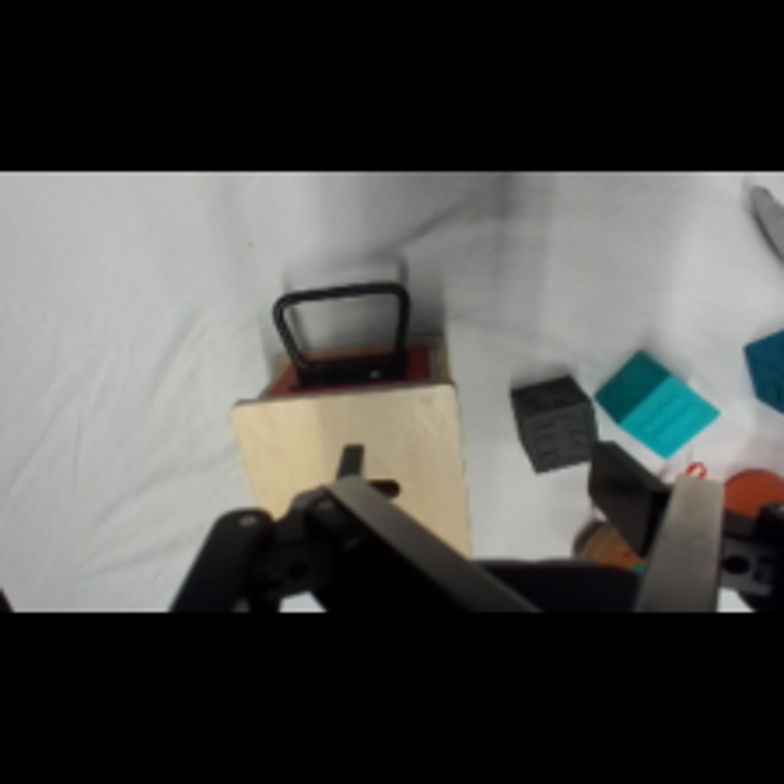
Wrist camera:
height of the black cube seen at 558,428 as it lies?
around 53 millimeters

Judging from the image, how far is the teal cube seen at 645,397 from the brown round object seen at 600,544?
around 167 millimeters

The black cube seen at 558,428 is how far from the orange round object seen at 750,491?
around 227 millimeters

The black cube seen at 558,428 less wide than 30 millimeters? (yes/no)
no

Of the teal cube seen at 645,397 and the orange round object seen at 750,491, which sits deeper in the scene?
the orange round object

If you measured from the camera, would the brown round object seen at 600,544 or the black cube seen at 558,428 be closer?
the black cube

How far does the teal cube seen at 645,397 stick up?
around 52 millimeters

